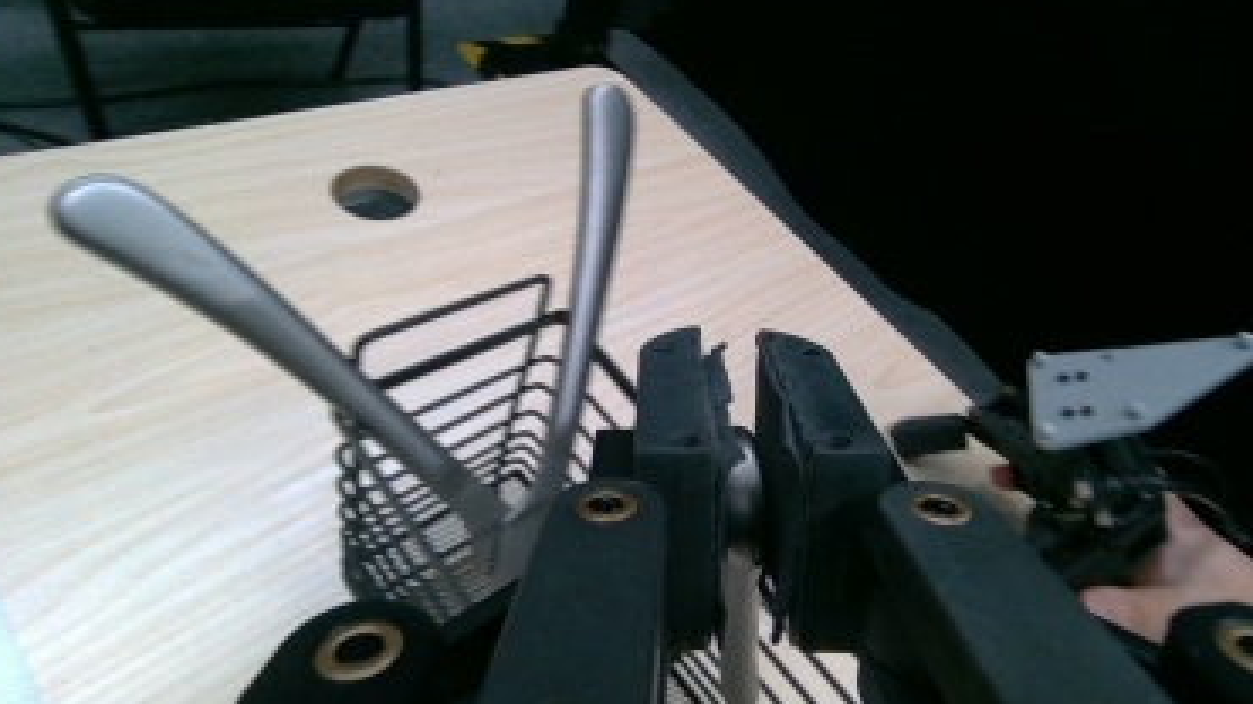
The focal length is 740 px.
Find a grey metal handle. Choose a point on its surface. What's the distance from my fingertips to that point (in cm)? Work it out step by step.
Where the fingertips would meet: pixel (733, 407), depth ≈ 11.4 cm
Grey metal handle: pixel (120, 221), depth ≈ 15.2 cm
Ahead = object depth - fingertip depth = 15.2 - 11.4 = 3.8 cm
Right of the fingertips ≈ -12.5 cm
Down from the fingertips ≈ -3.6 cm
Straight-line distance = sqrt(ahead^2 + right^2 + down^2) = sqrt(3.8^2 + (-12.5)^2 + (-3.6)^2) = 13.6 cm
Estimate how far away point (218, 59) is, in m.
1.385
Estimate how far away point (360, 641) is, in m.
0.058
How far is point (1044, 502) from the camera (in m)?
0.336
